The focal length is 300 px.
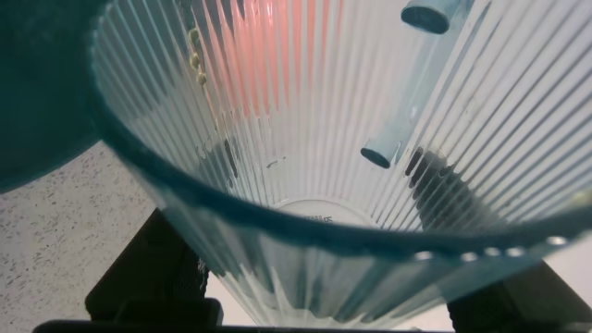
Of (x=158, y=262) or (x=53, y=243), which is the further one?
(x=53, y=243)

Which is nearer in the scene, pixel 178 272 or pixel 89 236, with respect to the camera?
pixel 178 272

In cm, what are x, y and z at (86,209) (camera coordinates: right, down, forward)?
(-17.2, 3.3, 24.7)

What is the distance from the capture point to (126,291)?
0.214 ft

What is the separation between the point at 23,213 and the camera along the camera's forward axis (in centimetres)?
19.3

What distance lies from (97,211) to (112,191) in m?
0.02

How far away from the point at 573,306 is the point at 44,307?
0.36m

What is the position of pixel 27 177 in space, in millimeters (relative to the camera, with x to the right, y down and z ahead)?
(-78, 2, 87)

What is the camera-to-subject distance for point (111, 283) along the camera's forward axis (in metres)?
0.07

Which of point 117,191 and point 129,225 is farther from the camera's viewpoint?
point 129,225

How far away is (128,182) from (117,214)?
3.8 cm

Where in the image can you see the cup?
(352, 184)

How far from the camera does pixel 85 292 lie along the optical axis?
312 mm

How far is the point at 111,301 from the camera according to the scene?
63 millimetres

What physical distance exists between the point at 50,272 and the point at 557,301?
0.32m

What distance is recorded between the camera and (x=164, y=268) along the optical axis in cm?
7.2

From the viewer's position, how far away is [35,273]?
9.11 inches

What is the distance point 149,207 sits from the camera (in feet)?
1.11
